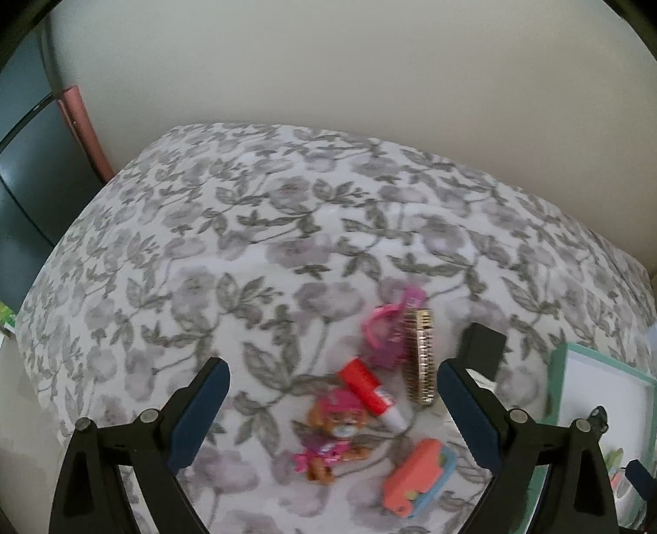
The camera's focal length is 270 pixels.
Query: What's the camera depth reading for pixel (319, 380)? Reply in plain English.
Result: 215 mm or so.
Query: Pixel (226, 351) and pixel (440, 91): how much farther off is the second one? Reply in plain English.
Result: 110 mm.
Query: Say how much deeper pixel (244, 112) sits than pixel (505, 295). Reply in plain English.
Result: It's 266 mm farther away.
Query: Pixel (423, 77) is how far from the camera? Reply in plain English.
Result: Roughly 336 mm from the viewpoint.
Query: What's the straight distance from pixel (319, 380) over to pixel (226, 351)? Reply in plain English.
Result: About 93 mm, straight-line.
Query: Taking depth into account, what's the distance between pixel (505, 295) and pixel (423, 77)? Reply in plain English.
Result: Best guess: 358 mm.
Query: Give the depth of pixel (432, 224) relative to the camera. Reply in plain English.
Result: Maybe 302 mm.
